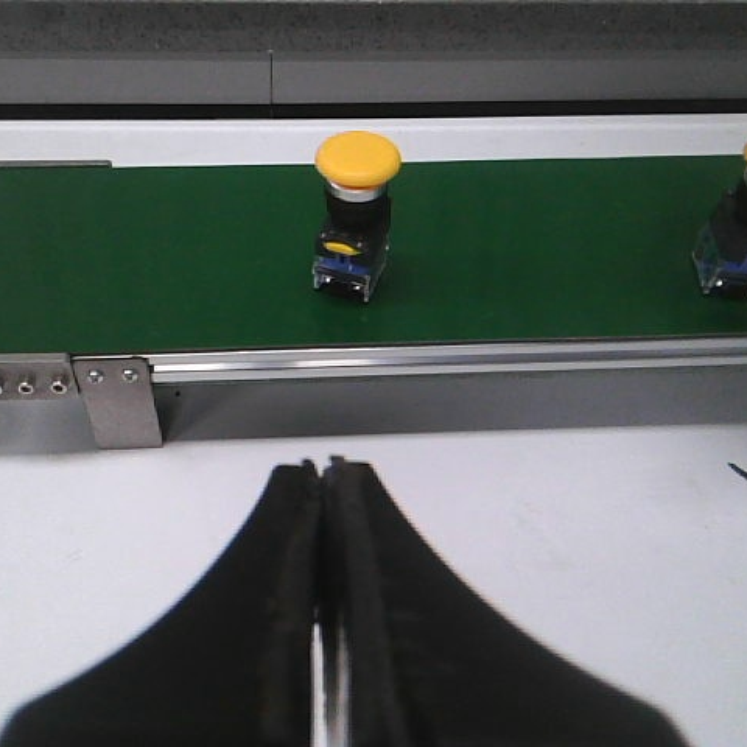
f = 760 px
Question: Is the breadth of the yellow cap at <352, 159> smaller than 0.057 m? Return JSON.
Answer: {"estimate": true}

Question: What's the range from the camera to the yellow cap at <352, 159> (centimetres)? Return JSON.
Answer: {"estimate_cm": 33.3}

